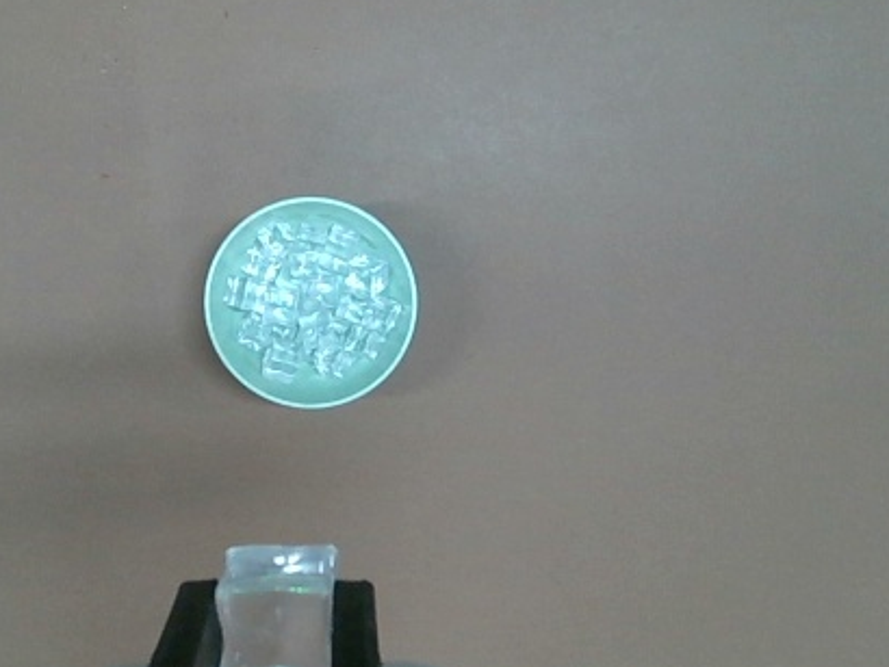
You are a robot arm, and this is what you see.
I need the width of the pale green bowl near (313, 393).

5 inches.

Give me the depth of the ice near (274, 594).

6 inches.

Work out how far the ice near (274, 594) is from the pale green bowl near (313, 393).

16 inches.

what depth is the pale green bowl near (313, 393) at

22 inches.

